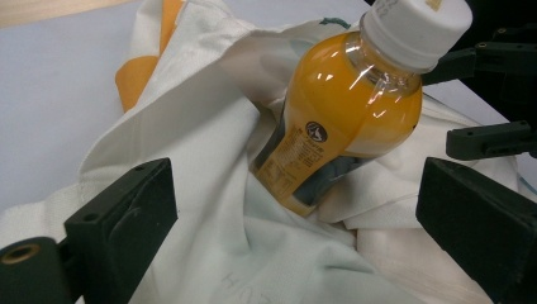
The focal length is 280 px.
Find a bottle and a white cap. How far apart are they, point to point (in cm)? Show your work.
Bottle: pixel (350, 118), depth ≈ 10.6 cm
White cap: pixel (413, 28), depth ≈ 8.4 cm
Offset across the image ≈ 2.8 cm
Depth offset = 10.6 − 8.4 = 2.2 cm
Total distance = √(offset across the image² + depth offset²) = √(2.8² + 2.2²) = 3.6 cm
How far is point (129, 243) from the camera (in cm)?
6.8
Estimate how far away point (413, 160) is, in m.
0.222
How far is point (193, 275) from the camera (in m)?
0.152
